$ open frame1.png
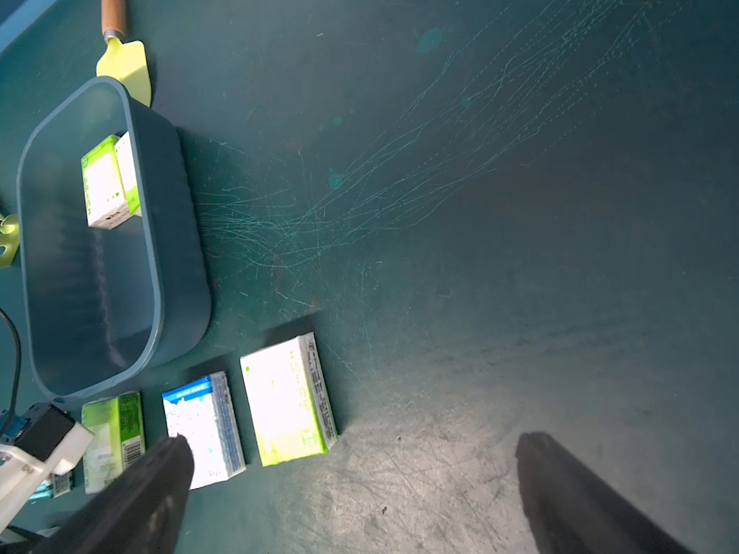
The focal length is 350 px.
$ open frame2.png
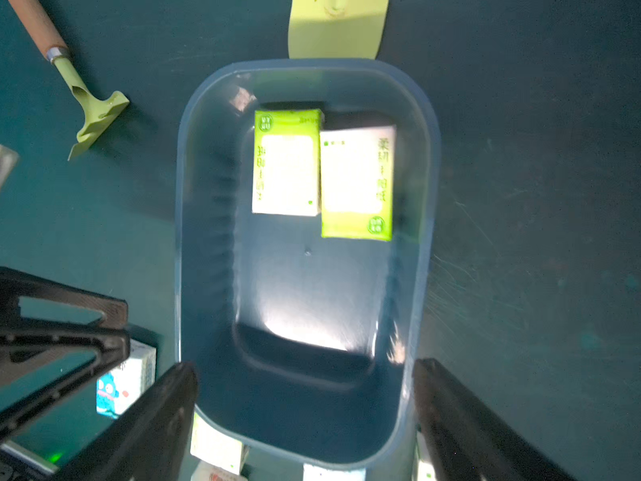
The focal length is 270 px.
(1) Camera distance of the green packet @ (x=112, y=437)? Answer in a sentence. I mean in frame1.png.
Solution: Measured from the camera, the green packet @ (x=112, y=437) is 304 mm away.
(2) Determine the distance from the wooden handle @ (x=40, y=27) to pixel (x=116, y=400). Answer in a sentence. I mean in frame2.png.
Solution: The distance of the wooden handle @ (x=40, y=27) from pixel (x=116, y=400) is about 347 mm.
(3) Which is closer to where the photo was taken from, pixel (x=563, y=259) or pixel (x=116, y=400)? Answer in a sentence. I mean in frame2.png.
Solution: Between pixel (x=563, y=259) and pixel (x=116, y=400), the one more in the foreground is pixel (x=563, y=259).
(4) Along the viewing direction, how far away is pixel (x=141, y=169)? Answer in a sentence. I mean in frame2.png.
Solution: The distance from the camera to pixel (x=141, y=169) comes out to 253 mm.
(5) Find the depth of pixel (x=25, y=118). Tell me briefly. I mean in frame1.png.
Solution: Along the camera's viewing axis, pixel (x=25, y=118) is 436 mm out.
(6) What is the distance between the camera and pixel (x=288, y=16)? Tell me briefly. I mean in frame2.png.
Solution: The z-distance from the camera to pixel (x=288, y=16) is 211 mm.
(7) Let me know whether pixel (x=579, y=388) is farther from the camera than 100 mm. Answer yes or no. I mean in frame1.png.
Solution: Yes.
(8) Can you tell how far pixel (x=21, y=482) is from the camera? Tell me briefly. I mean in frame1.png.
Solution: Pixel (x=21, y=482) sits 243 mm from the camera.
